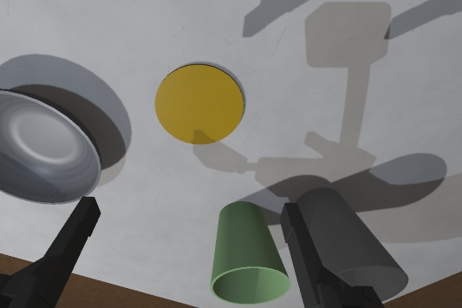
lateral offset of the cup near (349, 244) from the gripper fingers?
Approximately 15.1 cm right.
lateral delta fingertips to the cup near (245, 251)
Maybe 5.0 cm right.
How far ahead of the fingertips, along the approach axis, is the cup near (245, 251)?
The cup near (245, 251) is 5.1 cm ahead.
